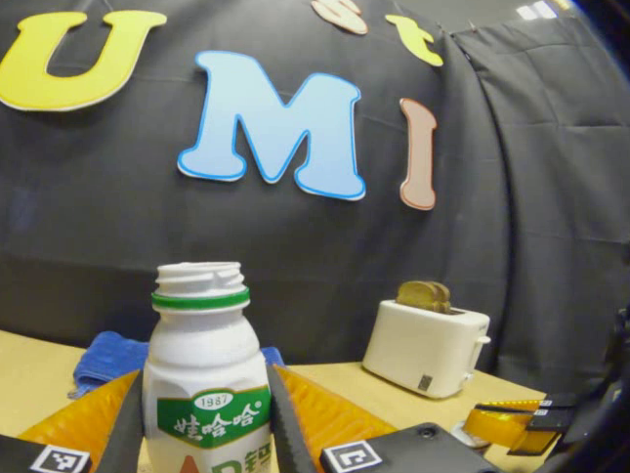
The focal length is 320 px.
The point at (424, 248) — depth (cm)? 73.6
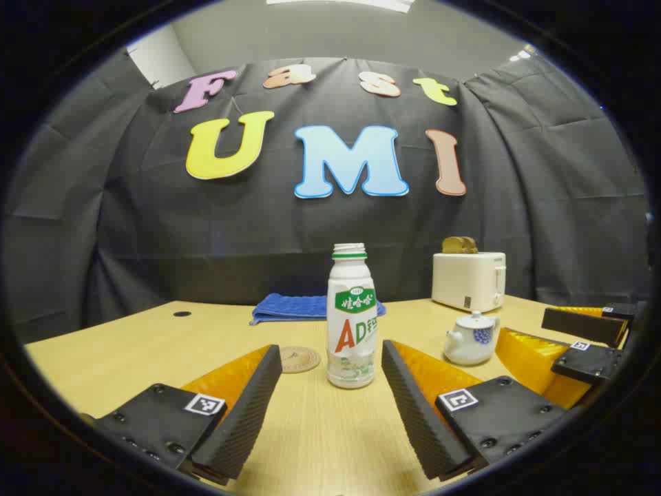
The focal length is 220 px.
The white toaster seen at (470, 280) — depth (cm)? 46.2
